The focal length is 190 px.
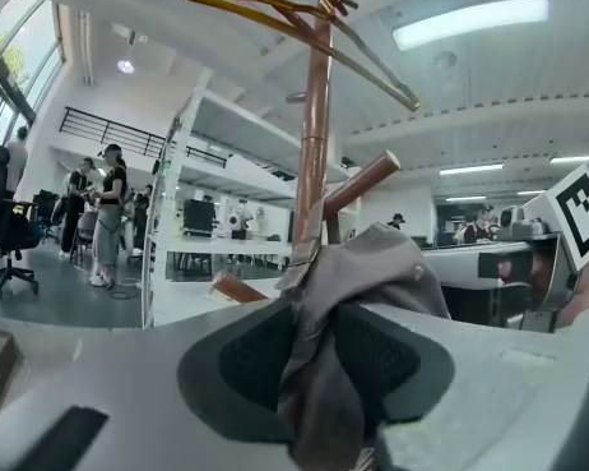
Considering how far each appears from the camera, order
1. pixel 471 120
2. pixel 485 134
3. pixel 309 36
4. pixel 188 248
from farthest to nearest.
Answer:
pixel 485 134 > pixel 471 120 > pixel 188 248 > pixel 309 36

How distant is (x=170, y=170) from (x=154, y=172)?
60.3cm

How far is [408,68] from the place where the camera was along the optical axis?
1318 millimetres

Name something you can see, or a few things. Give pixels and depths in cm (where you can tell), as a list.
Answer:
- low peg (357, 185): 14.3 cm
- cap (380, 266)

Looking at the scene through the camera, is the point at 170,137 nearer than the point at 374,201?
Yes

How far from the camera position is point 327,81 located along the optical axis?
0.659 feet

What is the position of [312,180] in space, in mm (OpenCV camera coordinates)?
(19, -59, 200)

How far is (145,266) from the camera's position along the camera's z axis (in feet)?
4.179

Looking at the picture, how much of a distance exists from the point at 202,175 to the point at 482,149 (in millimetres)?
4407

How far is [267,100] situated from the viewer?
1.878m

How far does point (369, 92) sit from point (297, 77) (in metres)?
0.905

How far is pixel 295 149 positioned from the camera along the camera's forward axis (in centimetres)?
152.8

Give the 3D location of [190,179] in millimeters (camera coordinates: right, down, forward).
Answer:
(-704, -352, 1191)

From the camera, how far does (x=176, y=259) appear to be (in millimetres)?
3140

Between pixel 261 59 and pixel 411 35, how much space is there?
145.4 cm

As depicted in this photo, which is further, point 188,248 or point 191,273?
point 191,273

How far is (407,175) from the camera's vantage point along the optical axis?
376.6cm

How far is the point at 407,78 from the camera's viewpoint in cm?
146.1
